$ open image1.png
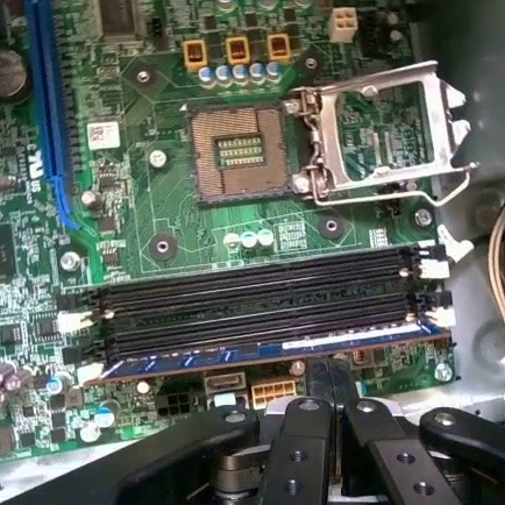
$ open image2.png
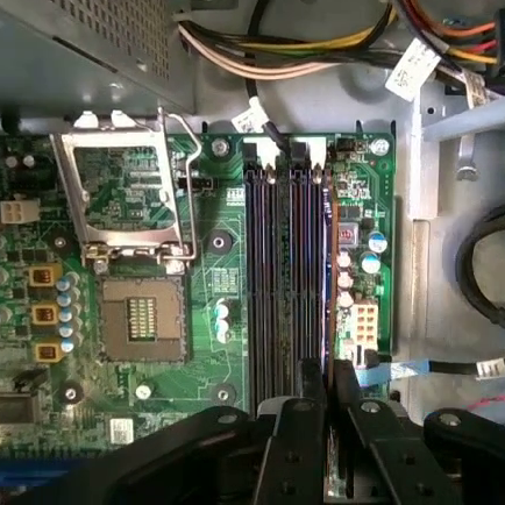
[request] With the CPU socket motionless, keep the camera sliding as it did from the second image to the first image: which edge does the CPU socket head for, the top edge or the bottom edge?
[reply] the top edge
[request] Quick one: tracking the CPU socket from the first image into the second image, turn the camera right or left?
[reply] left
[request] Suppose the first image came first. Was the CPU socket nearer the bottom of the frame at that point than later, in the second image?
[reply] no
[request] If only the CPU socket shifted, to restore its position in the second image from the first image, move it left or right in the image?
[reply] left
